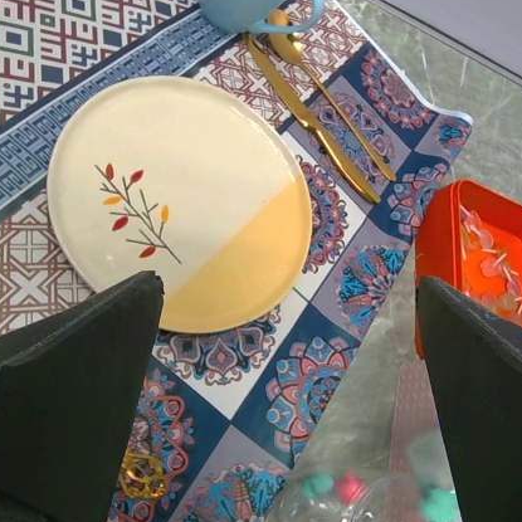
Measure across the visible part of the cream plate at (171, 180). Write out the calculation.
True size ≈ 20.6 cm
Edge pixels: (61, 133), (300, 271)
Size in the image = sqrt((300 - 61)^2 + (271 - 133)^2) = 276 px
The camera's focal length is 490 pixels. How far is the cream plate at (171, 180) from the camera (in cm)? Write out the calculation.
Depth = focal length * true size / size in the image = 490 * 20.6 / 276 = 36.6 cm
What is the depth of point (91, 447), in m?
0.103
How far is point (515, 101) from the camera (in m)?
0.720
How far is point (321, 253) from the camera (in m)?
0.444
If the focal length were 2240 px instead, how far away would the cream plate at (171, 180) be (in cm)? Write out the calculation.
Depth = focal length * true size / size in the image = 2240 * 20.6 / 276 = 167.2 cm
